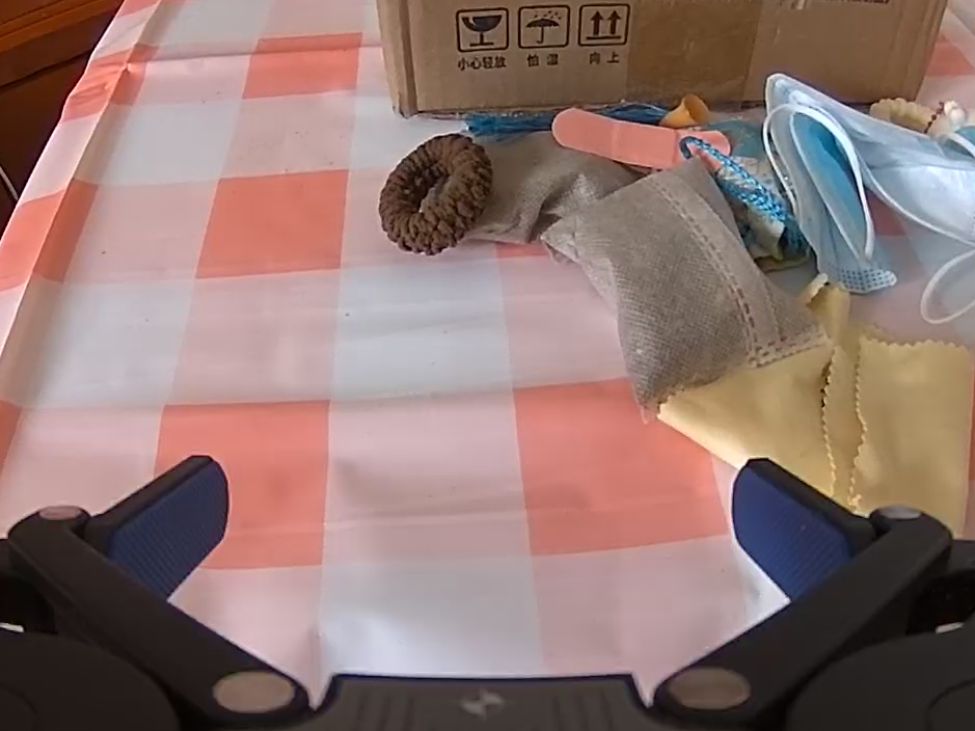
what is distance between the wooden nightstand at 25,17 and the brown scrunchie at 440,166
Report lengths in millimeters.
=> I get 503 millimeters.
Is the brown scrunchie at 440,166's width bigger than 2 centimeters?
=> yep
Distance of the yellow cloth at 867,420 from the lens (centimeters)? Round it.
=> It's roughly 21 centimeters from the lens.
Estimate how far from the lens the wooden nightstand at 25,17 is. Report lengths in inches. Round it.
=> Maybe 22 inches.
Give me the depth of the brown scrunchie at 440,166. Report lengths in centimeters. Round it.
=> Maybe 28 centimeters.
